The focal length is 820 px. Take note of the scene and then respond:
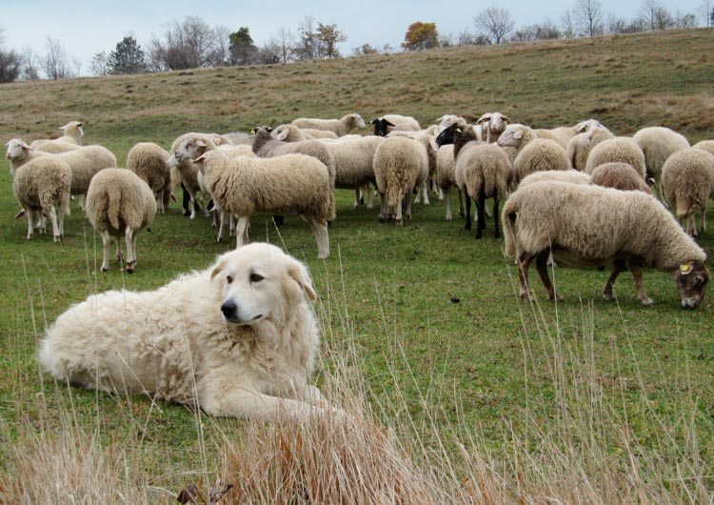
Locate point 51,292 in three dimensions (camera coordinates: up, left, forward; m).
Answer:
(-0.50, 3.87, 10.41)

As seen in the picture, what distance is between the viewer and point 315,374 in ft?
20.8

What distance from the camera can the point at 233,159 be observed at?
13.6 m

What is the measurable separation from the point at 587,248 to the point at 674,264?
121 centimetres

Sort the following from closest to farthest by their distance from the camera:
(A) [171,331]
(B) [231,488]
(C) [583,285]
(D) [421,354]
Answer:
1. (B) [231,488]
2. (A) [171,331]
3. (D) [421,354]
4. (C) [583,285]

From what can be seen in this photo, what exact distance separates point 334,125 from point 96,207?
573 inches

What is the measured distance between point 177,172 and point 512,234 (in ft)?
35.1

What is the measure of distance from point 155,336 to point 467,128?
12.2m

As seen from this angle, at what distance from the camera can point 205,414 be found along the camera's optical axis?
559 cm

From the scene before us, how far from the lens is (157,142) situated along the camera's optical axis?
32438mm

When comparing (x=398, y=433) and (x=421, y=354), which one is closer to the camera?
(x=398, y=433)

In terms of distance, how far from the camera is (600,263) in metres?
10.1

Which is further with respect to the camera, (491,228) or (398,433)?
(491,228)

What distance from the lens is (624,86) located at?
36.3 meters

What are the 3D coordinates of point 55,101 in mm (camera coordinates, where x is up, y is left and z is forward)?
(8378, 16730, 45594)

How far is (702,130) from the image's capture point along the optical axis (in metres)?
27.6

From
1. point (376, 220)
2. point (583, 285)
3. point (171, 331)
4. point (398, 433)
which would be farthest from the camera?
point (376, 220)

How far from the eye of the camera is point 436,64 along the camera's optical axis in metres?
47.9

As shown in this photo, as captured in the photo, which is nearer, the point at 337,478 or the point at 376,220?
the point at 337,478

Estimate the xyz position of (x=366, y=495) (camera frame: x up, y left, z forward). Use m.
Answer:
(-1.11, -0.05, 3.75)

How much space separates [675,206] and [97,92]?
3917 cm

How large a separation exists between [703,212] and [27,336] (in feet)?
39.9

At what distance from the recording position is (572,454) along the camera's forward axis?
140 inches
